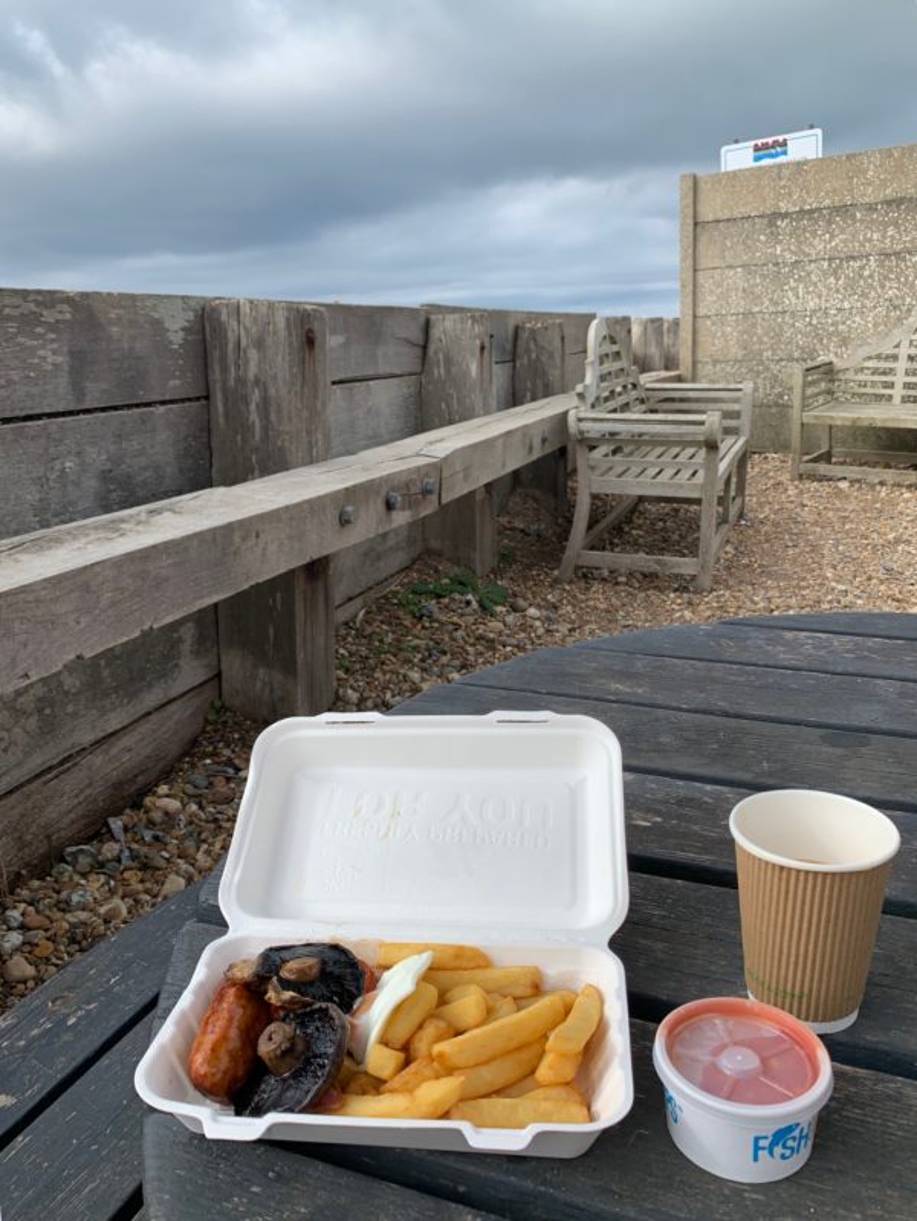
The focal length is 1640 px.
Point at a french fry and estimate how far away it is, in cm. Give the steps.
Position in the image: (518, 1111)
Edge pixels: (450, 1113), (587, 1111)
Size in pixels = √((587 − 450)² + (1113 − 1111)²) = 137 px
Physical size ≈ 6.2 cm
Depth = focal length × physical size / size in pixels = 1640 × 6.2 / 137 = 74.2 cm
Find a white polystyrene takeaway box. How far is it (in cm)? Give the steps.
Position in the image: (424, 877)
Edge pixels: (135, 1079), (621, 781)
Size in pixels = √((621 − 135)² + (1079 − 781)²) = 570 px
Physical size ≈ 32.4 cm
Depth = focal length × physical size / size in pixels = 1640 × 32.4 / 570 = 93.2 cm
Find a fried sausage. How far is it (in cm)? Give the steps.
Position in the image: (228, 1041)
Edge pixels: (210, 1096), (245, 986)
Size in pixels = √((245 − 210)² + (1096 − 986)²) = 115 px
Physical size ≈ 5.4 cm
Depth = focal length × physical size / size in pixels = 1640 × 5.4 / 115 = 77.0 cm
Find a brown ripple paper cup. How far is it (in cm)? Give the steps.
Position in the image: (809, 899)
Edge pixels: (806, 789), (812, 1027)
Size in pixels = √((812 − 806)² + (1027 − 789)²) = 238 px
Physical size ≈ 11.9 cm
Depth = focal length × physical size / size in pixels = 1640 × 11.9 / 238 = 82.0 cm
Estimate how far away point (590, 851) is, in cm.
93.3
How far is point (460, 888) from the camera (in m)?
0.912
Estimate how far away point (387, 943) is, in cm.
84.8
